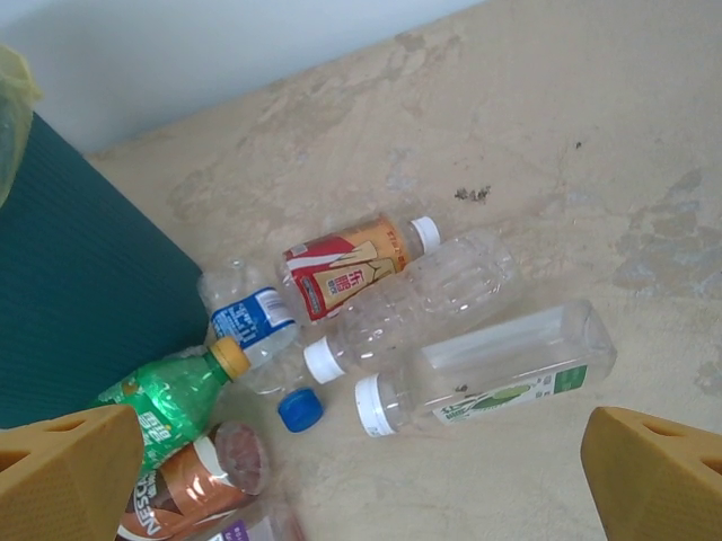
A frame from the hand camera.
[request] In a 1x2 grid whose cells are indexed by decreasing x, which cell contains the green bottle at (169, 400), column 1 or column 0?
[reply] column 1
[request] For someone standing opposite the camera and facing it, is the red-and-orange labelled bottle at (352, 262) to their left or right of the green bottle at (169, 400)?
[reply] left
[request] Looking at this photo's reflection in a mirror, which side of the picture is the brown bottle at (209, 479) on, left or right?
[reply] right
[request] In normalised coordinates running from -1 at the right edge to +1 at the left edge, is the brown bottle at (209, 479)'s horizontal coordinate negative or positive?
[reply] positive
